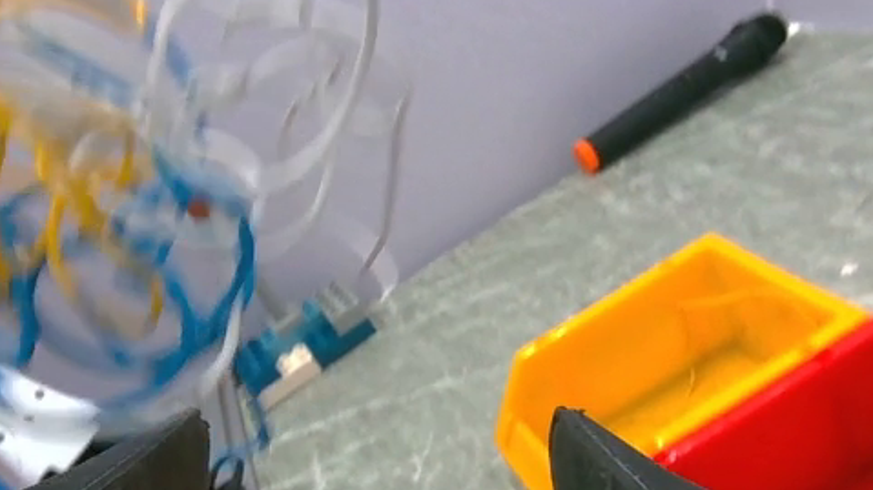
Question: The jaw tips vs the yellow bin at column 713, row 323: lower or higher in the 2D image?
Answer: lower

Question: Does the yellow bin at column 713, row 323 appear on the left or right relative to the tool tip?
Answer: right

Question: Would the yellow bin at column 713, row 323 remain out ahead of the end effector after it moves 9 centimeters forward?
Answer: yes

